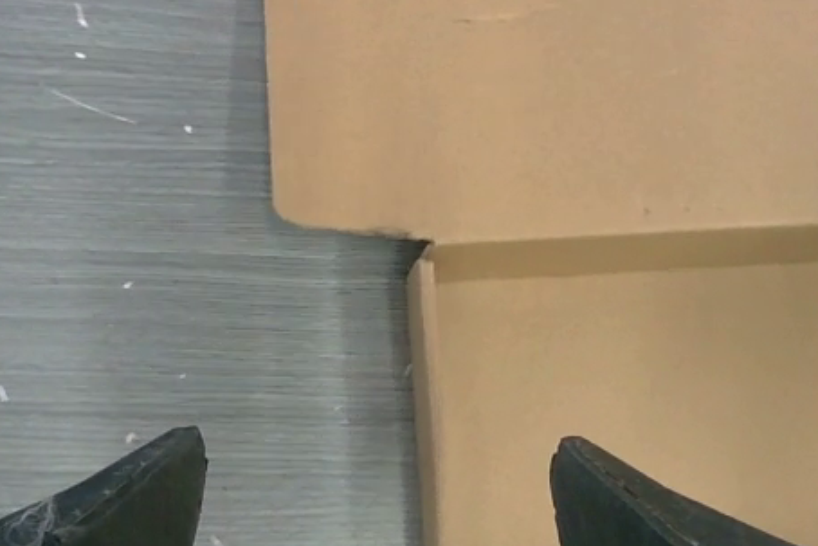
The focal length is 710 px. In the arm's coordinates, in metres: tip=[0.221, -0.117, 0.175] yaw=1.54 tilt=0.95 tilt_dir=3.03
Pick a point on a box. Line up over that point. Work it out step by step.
Box: at (665, 145)
Going straight down, the gripper lands at: (331, 422)
Gap right in the picture ≈ 0.126 m
Gap up in the picture ≈ 0.111 m
Picture right, in the arm's axes = (cos(yaw), sin(yaw)) = (cos(1.54), sin(1.54)) = (0.031, 1.000)
Picture up, in the arm's axes = (-sin(yaw), cos(yaw)) = (-1.000, 0.031)
Move = gap right × picture right + gap up × picture up = 0.126 × (0.031, 1.000) + 0.111 × (-1.000, 0.031) = (-0.107, 0.129) m
Goal = tip + move = (0.221, -0.117) + (-0.107, 0.129) = (0.114, 0.012) m
Length of the move = √((-0.107)² + 0.129²) = 0.168 m
Lined up before the move (within 0.02 m)? 0.168 ≥ 0.02, so no
